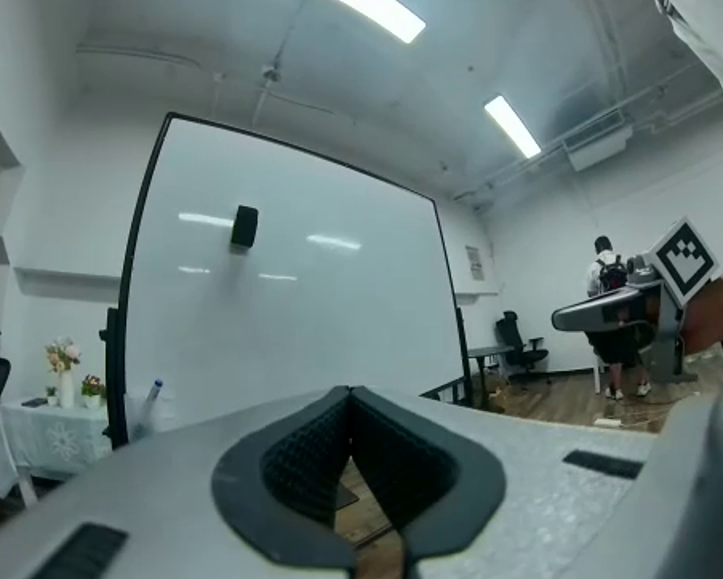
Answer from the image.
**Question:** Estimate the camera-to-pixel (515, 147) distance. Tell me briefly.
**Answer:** I'd estimate 2.92 m.

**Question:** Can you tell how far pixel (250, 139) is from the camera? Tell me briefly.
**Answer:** 0.64 m.

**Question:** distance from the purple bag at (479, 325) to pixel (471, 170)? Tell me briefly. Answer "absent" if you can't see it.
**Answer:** absent

